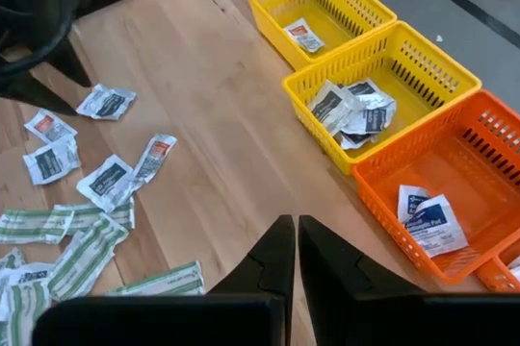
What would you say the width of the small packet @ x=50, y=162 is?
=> 5.6 cm
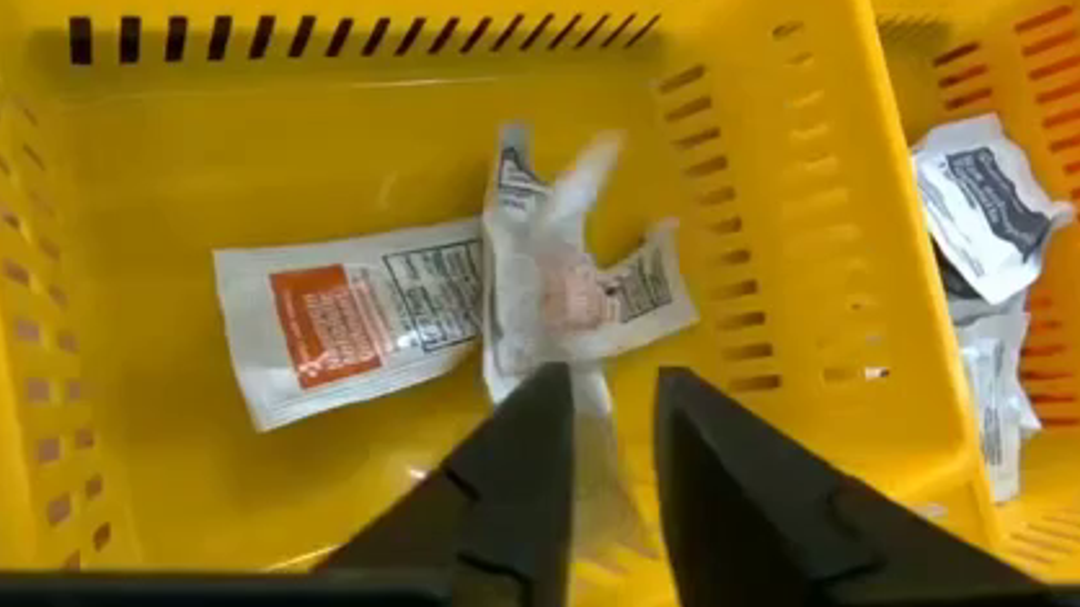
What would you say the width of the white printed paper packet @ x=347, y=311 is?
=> 2.9 cm
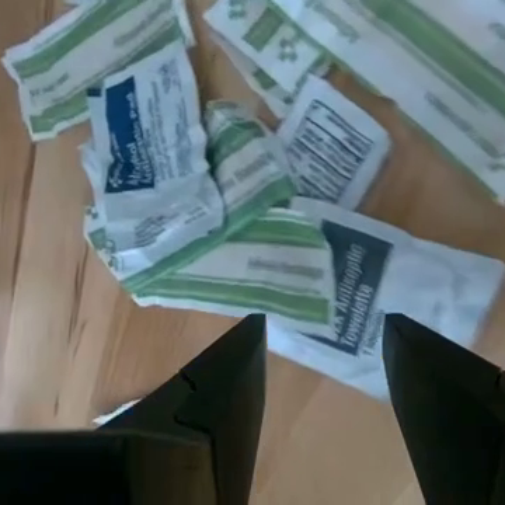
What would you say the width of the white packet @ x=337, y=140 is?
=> 3.0 cm
